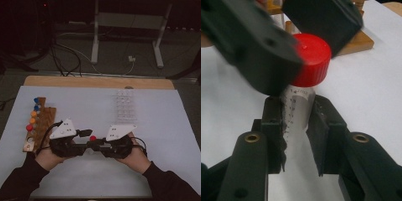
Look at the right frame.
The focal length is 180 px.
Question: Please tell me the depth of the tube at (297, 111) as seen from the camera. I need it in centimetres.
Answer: 8.7 centimetres

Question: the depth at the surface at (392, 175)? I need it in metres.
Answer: 0.056 metres

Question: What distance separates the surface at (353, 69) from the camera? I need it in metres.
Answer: 0.317 metres

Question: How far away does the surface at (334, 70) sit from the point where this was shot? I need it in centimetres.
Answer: 31.0 centimetres

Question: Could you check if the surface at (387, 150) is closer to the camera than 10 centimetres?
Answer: No

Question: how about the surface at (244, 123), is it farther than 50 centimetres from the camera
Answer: No

